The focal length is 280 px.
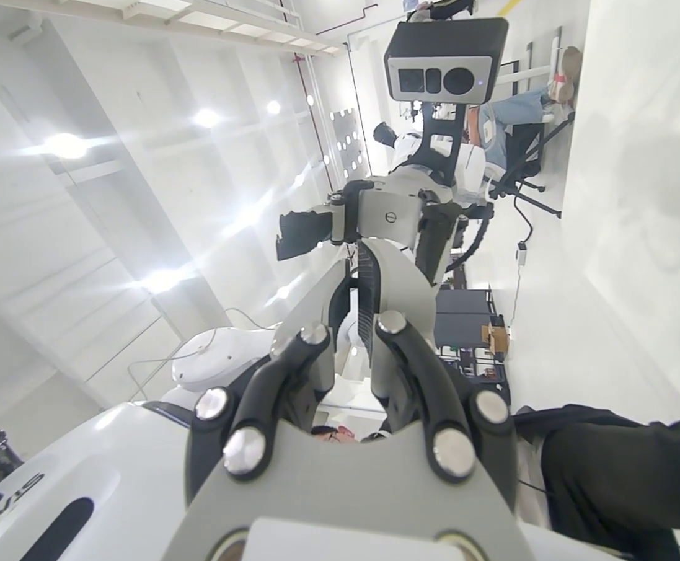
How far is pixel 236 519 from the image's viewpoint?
5.7 centimetres

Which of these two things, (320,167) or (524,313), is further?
(320,167)

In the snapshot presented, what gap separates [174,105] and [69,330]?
357.8 centimetres

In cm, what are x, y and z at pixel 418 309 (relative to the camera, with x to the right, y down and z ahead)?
(2.8, 0.9, 9.6)

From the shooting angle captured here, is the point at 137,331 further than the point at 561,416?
Yes

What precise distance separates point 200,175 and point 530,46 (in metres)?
4.798

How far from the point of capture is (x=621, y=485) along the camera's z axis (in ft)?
1.654

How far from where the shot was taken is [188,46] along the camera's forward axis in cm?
444.3

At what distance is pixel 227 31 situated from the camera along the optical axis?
4.858m

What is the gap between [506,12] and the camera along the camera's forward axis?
278.8 cm

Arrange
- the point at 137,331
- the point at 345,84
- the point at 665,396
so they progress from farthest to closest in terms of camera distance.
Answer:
the point at 345,84, the point at 137,331, the point at 665,396

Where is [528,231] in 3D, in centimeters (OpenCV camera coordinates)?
(205.5, -53.9, 284.4)

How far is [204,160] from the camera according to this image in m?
4.719

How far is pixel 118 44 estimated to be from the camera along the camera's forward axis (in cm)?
378.9

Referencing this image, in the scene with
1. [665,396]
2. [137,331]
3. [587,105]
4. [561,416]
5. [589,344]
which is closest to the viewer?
[587,105]

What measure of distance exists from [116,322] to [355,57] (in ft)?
22.204

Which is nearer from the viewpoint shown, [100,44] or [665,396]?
[665,396]

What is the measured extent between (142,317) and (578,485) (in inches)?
203.28

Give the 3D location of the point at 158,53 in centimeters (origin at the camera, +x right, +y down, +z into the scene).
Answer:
(-282.2, -355.0, 414.2)

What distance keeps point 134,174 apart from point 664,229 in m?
5.286

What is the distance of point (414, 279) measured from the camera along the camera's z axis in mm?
98

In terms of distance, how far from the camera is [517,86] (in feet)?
7.707

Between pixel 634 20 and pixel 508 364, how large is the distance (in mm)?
4706
